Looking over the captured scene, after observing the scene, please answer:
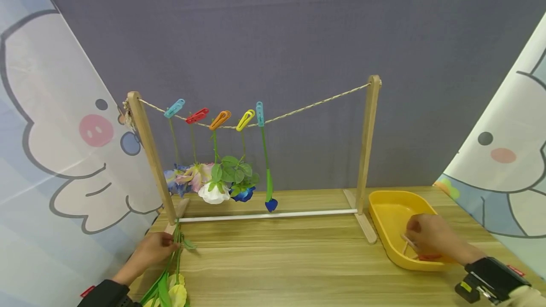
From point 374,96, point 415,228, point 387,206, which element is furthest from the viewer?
point 387,206

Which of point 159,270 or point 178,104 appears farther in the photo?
point 159,270

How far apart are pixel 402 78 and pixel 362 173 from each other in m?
0.282

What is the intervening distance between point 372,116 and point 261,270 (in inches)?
18.98

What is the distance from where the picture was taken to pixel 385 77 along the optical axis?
481mm

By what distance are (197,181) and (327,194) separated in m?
0.451

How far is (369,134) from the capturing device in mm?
429

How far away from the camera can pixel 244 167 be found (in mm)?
471

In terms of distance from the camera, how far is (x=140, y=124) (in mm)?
407

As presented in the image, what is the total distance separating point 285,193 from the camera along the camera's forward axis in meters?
0.707

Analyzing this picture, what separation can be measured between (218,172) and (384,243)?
48.5 cm

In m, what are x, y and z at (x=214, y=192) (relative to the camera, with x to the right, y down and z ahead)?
(-0.149, 0.109, 0.477)

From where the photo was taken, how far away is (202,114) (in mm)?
396

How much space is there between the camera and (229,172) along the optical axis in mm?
495

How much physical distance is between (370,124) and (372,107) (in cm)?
4.4

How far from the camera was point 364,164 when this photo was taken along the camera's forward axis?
1.577 ft

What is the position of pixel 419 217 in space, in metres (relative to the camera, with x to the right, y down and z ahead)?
(0.356, 0.175, 0.474)

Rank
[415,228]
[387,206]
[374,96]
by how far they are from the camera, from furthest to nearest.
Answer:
[387,206] > [415,228] > [374,96]

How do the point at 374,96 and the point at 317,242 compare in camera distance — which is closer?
the point at 374,96

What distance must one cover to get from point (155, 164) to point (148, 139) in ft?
0.239

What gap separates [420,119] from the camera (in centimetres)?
54.3

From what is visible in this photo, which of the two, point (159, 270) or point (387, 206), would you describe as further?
point (387, 206)

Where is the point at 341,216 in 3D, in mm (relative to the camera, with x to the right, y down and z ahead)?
(209, 218, 605)
